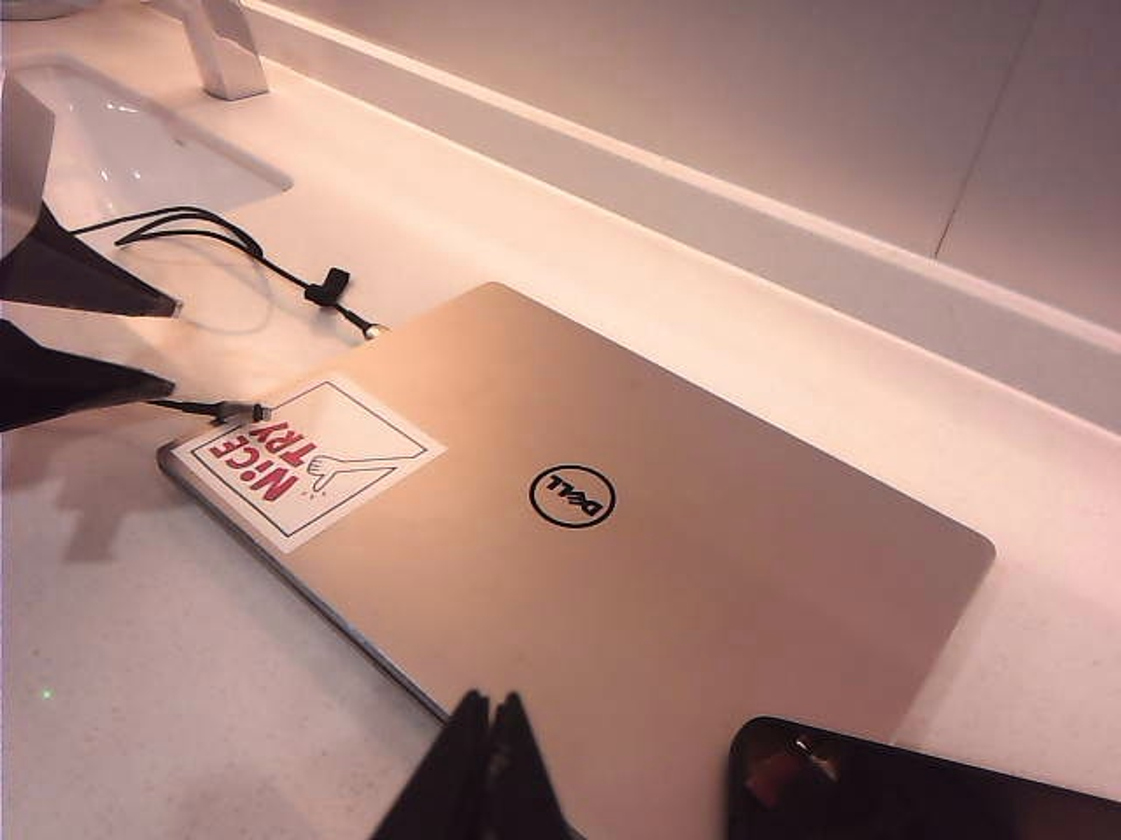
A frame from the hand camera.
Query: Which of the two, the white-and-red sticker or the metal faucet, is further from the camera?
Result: The metal faucet
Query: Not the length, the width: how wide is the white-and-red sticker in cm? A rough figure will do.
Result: 9cm
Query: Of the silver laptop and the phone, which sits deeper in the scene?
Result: The silver laptop
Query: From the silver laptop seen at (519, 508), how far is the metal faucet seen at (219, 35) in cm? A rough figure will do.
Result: 61cm
